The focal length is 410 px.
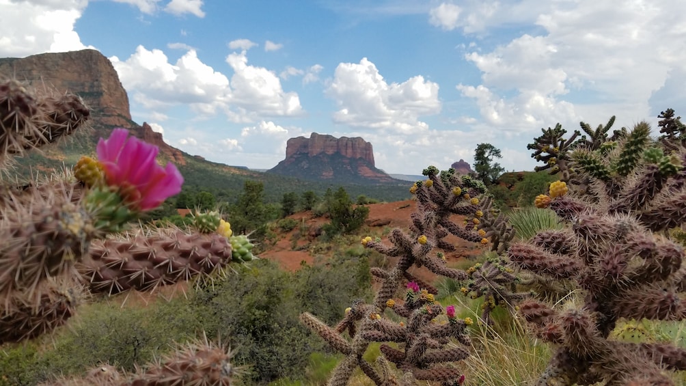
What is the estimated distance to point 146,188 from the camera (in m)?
1.21

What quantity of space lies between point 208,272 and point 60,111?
100cm

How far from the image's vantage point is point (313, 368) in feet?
24.3

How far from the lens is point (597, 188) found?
10.9 feet

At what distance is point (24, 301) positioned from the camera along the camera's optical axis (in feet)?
4.26

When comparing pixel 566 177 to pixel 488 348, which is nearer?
pixel 488 348

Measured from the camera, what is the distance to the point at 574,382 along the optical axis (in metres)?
2.47

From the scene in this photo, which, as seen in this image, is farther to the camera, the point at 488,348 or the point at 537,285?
the point at 537,285

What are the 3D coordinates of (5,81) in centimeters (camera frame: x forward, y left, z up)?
(141, 116, 38)

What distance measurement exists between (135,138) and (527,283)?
6.30 m

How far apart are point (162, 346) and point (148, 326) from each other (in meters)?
0.51

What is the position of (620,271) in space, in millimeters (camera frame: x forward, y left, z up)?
(2191, -1488, -421)

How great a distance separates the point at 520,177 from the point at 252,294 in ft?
62.9

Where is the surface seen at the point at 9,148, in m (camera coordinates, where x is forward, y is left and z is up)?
(1.57, 1.28, 0.17)

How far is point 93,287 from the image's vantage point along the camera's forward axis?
1.80 metres

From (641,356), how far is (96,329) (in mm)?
7965

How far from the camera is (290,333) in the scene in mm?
8414

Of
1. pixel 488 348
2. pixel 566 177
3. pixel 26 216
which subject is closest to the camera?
pixel 26 216

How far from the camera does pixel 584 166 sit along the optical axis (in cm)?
304

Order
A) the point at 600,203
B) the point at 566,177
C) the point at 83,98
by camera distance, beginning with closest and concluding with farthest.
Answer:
the point at 83,98
the point at 600,203
the point at 566,177

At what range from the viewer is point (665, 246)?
215 cm

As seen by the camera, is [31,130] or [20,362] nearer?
[31,130]

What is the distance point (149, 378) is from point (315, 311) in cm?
898
